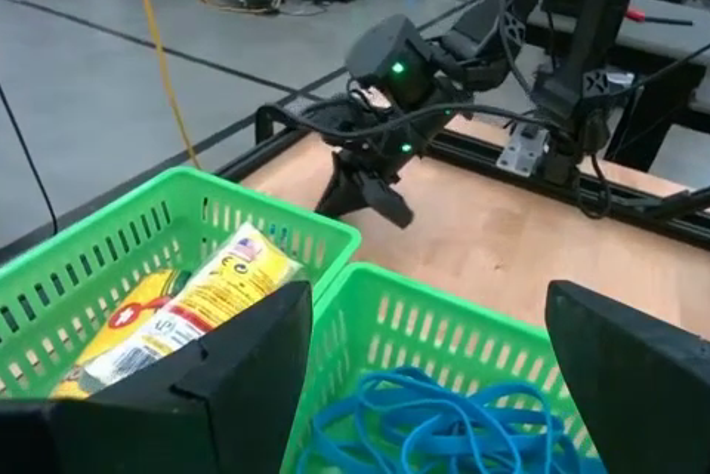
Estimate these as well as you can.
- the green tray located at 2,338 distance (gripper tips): 178mm
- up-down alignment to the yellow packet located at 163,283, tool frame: 53mm down
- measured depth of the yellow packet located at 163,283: 225mm
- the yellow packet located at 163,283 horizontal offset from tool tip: 116mm left
